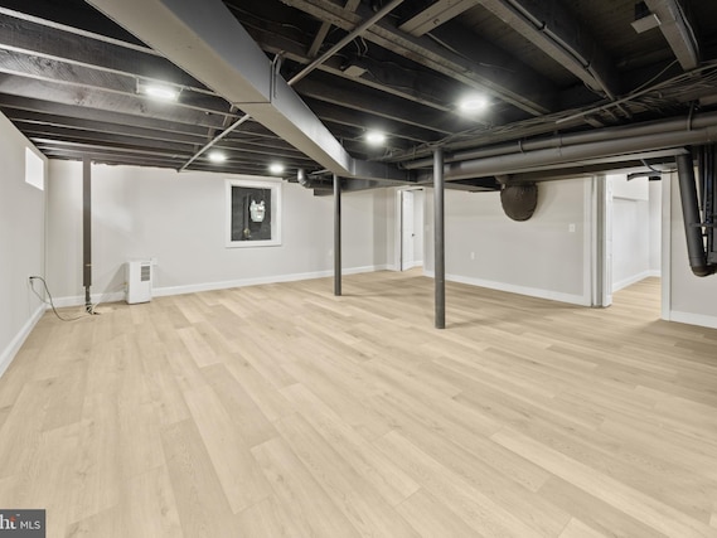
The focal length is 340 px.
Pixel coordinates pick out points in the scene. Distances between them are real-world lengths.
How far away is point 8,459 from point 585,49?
3694 millimetres

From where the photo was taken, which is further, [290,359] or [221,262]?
[221,262]

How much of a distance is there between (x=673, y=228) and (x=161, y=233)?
708 centimetres

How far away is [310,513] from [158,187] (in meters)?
5.64

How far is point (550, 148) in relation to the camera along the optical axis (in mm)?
3253

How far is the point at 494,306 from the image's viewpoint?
4.76 metres

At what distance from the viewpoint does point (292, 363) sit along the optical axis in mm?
2845

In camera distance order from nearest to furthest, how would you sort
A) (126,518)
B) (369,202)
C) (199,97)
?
(126,518) → (199,97) → (369,202)

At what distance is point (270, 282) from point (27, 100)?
14.4ft

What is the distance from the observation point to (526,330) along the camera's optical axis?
368cm

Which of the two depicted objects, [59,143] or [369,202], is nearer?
[59,143]

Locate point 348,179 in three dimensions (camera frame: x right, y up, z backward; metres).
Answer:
(-0.18, 1.56, -5.93)

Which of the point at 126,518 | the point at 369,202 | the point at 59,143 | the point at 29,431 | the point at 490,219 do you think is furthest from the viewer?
the point at 369,202

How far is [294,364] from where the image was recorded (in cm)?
282

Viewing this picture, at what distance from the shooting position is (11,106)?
2.67 m

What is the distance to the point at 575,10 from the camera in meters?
1.78

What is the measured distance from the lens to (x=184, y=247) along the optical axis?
582 cm

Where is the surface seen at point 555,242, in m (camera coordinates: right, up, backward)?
(3.03, 0.41, -5.19)

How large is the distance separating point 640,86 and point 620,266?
4.88 meters

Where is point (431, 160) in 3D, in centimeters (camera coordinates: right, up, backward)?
(94, 139, -435)

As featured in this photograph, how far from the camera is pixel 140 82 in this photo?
2.36 m

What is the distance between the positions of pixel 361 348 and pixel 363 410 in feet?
3.48

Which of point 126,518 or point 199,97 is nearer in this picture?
point 126,518
